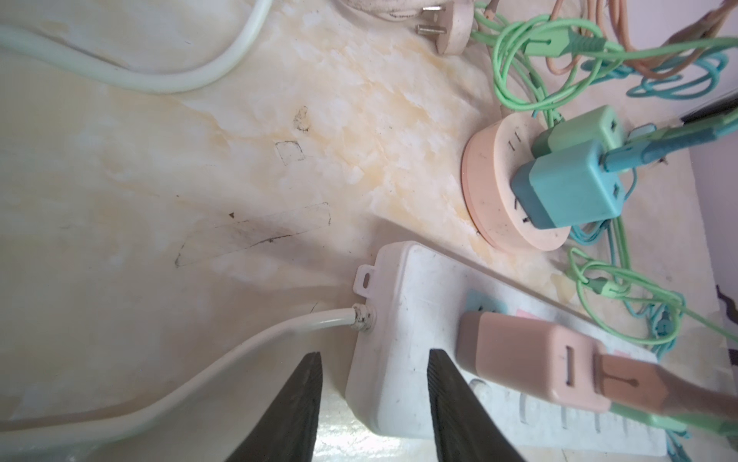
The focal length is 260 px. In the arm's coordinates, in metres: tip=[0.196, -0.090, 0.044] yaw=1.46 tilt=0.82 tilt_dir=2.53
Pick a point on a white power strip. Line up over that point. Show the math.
White power strip: at (419, 289)
Spot straight below the gripper: (333, 346)
Error right in the image ≈ 0.031 m
Error up in the image ≈ 0.026 m
Image right, in the arm's axes = (cos(yaw), sin(yaw)) = (cos(1.46), sin(1.46)) = (0.111, 0.994)
Image up, in the arm's axes = (-sin(yaw), cos(yaw)) = (-0.994, 0.111)
Move = error right * image right + error up * image up = 0.031 * (0.111, 0.994) + 0.026 * (-0.994, 0.111) = (-0.022, 0.034) m
Target = tip + move = (0.196, -0.090) + (-0.022, 0.034) = (0.174, -0.056) m
Length of the move = sqrt((-0.022)^2 + 0.034^2) = 0.040 m
Lined up already (within 0.02 m)? 0.040 >= 0.02, so no
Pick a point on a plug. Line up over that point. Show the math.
Plug: at (452, 24)
Spot straight below the gripper: (333, 346)
Error right in the image ≈ 0.068 m
Error up in the image ≈ 0.191 m
Image right, in the arm's axes = (cos(yaw), sin(yaw)) = (cos(1.46), sin(1.46)) = (0.111, 0.994)
Image up, in the arm's axes = (-sin(yaw), cos(yaw)) = (-0.994, 0.111)
Move = error right * image right + error up * image up = 0.068 * (0.111, 0.994) + 0.191 * (-0.994, 0.111) = (-0.182, 0.089) m
Target = tip + move = (0.196, -0.090) + (-0.182, 0.089) = (0.014, -0.001) m
Length of the move = sqrt((-0.182)^2 + 0.089^2) = 0.203 m
Lined up already (within 0.02 m)? 0.203 >= 0.02, so no
